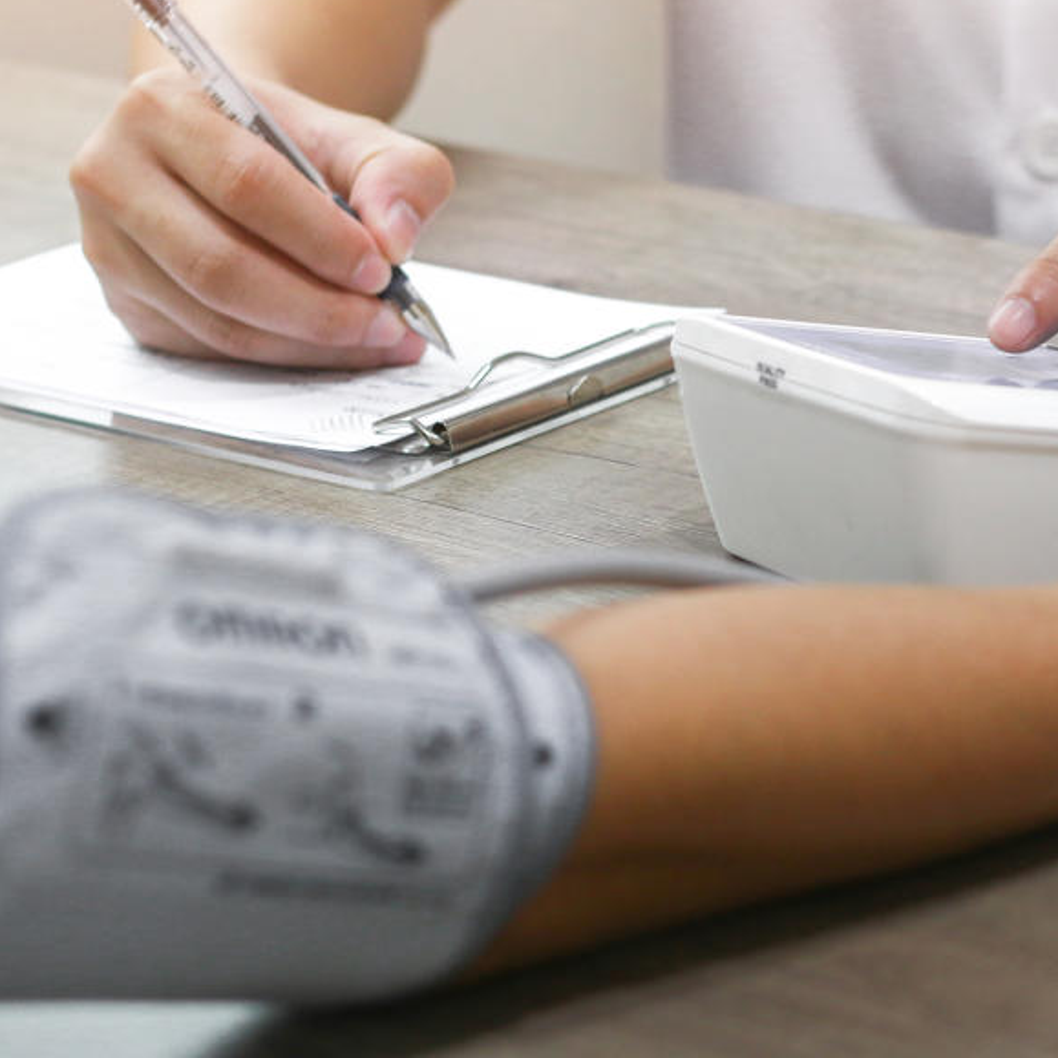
direct distance the silver ballpoint pen at (232, 97)–the clipboard metal clip at (536, 390) - 0.136 m
the blood pressure monitor vs the clipboard at (123, 410) farther - The clipboard
camera depth of the clipboard metal clip - 0.841 m
far object the silver ballpoint pen at (232, 97) vs the gray blood pressure cuff - The silver ballpoint pen
